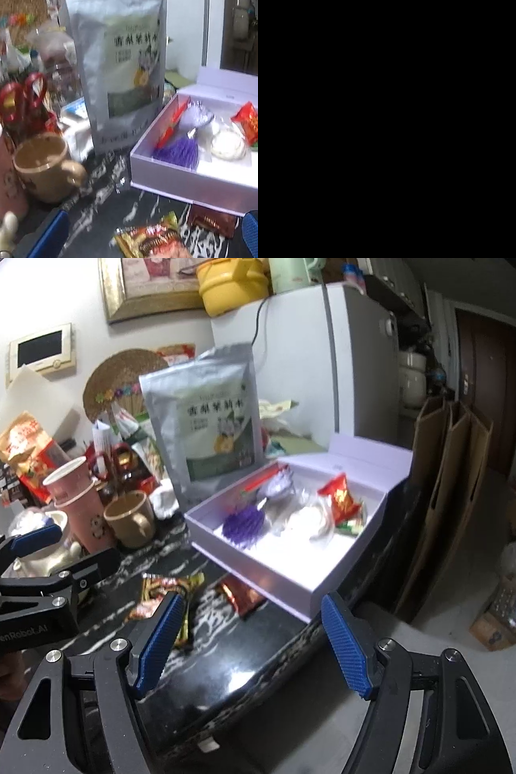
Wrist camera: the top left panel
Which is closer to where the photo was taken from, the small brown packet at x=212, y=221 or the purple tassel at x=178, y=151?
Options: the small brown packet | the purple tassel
the small brown packet
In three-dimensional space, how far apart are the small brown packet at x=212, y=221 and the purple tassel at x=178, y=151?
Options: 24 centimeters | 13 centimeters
13 centimeters
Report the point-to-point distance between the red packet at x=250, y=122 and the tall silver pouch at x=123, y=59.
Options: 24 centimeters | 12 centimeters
24 centimeters
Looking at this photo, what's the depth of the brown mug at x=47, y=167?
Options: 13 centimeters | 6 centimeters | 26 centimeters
26 centimeters
